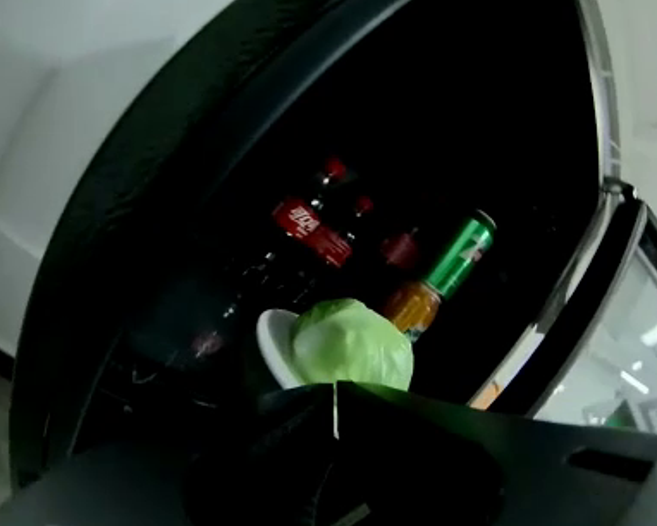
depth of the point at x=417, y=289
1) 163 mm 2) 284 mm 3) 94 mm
2
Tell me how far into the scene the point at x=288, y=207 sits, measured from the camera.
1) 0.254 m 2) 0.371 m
1
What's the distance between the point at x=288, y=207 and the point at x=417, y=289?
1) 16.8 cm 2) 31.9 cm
1
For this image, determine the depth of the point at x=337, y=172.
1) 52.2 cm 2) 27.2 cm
2
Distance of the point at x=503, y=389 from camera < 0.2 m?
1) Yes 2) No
2
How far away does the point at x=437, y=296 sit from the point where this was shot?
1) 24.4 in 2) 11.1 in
2
